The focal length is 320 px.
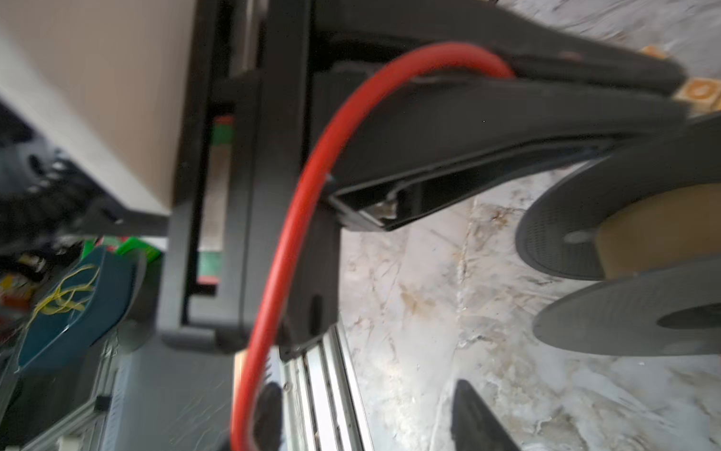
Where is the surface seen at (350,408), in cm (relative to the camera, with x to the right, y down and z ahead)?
(-1.1, 20.2, 38.8)

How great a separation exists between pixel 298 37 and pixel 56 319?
0.845 meters

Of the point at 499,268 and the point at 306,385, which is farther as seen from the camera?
the point at 306,385

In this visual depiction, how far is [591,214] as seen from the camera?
0.704ft

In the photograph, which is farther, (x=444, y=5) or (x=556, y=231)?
(x=556, y=231)

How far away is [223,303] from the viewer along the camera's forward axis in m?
0.060

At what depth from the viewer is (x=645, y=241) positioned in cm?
19.1

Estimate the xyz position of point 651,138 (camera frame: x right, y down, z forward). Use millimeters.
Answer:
(64, -18, 69)

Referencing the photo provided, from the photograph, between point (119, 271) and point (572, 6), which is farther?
point (119, 271)

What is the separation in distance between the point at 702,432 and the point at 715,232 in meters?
0.165

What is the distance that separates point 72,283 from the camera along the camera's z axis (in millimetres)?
648

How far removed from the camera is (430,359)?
14.30 inches

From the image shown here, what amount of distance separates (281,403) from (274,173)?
66mm

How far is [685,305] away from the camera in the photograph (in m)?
0.171

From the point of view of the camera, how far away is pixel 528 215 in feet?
0.730

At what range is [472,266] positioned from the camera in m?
0.383

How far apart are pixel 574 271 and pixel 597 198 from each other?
10.8 cm

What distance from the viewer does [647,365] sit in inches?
10.55

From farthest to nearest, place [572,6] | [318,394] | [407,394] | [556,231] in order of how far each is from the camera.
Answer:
1. [572,6]
2. [318,394]
3. [407,394]
4. [556,231]

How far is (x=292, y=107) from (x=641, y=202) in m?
0.234

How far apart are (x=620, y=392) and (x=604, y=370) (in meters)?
0.017

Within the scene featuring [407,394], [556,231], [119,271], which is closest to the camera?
[556,231]

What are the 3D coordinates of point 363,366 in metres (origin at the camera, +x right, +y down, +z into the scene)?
(0.004, 0.162, 0.402)
